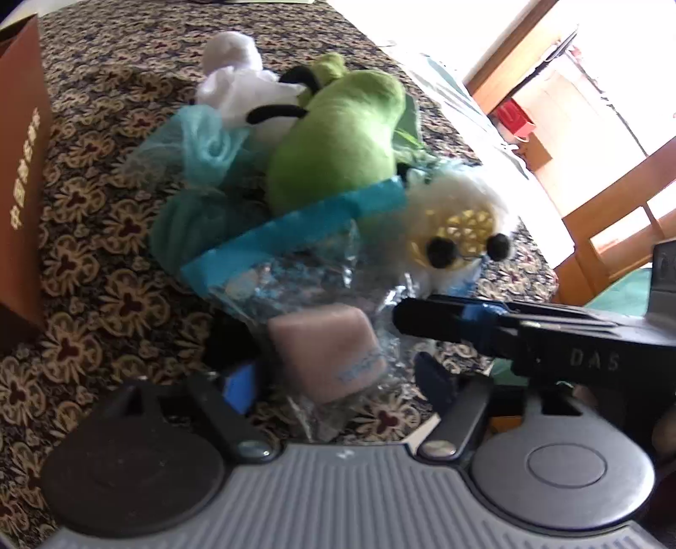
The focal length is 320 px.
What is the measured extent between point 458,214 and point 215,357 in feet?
0.502

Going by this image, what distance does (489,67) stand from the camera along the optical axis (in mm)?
1056

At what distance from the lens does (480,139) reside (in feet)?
2.091

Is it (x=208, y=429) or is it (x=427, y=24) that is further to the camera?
(x=427, y=24)

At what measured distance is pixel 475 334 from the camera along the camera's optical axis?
10.8cm

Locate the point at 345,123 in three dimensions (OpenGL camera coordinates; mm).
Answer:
(-2, 82, -151)

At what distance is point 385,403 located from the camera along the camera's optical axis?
0.181 metres

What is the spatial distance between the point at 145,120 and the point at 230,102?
0.318ft

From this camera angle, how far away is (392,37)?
0.731 m

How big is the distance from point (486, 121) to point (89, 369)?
2.966 feet

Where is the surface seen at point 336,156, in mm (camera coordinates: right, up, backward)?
(-6, 60, -144)

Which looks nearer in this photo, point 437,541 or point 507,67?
point 437,541

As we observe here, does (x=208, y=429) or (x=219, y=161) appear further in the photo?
(x=219, y=161)

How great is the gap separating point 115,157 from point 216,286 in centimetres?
14.9

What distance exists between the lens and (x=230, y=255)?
0.128 metres

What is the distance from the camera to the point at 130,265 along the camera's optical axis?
0.151 meters

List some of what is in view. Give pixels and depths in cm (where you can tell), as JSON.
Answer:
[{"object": "green plush", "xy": [338, 139], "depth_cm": 14.6}, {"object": "pink sponge block", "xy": [330, 351], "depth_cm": 13.4}, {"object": "patterned worktop", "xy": [106, 262], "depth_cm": 14.4}, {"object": "clear bag", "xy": [296, 279]}, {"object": "brown box", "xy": [21, 169]}]

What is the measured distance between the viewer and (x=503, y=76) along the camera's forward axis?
43.68 inches
